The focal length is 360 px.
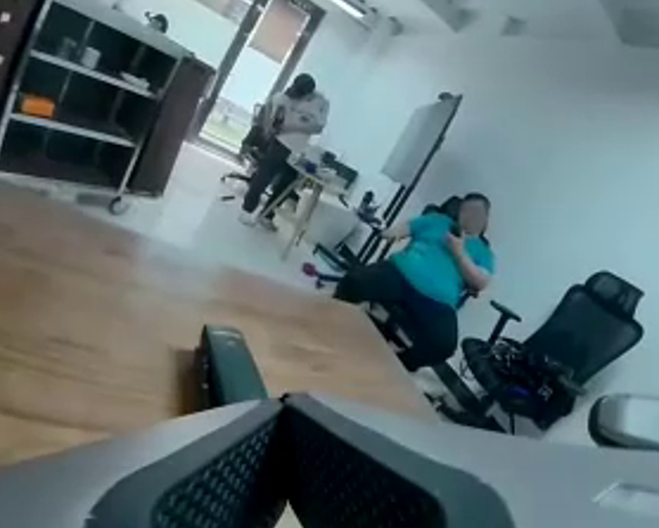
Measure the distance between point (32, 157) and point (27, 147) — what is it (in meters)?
0.11

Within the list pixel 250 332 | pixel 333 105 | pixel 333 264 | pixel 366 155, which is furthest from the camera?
pixel 333 105

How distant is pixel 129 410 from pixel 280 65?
4660 mm

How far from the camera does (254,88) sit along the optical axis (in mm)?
4114

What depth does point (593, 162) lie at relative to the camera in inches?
74.84

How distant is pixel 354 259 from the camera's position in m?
3.16

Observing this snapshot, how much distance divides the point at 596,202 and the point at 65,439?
244.5 cm

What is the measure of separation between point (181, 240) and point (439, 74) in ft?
9.16

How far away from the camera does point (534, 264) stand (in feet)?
6.96

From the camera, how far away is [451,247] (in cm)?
197.1

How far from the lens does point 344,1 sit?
3.08 meters

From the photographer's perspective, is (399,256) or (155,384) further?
(399,256)

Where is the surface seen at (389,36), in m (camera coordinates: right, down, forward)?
(0.833, -2.768, 3.870)

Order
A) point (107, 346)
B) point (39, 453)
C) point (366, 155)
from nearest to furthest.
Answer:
point (39, 453) → point (107, 346) → point (366, 155)

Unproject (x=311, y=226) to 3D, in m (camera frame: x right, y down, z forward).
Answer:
(-0.154, -0.334, 3.165)

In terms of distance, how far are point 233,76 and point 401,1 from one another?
87.52 inches

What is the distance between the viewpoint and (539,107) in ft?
7.36

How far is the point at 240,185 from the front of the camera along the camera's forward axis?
3612 millimetres

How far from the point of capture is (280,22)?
3813 millimetres

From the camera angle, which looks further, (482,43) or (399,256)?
(482,43)

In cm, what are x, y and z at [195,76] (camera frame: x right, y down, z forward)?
(-68.1, -96.4, 158.7)

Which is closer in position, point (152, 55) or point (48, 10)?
point (48, 10)

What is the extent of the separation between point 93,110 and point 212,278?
1.78 metres
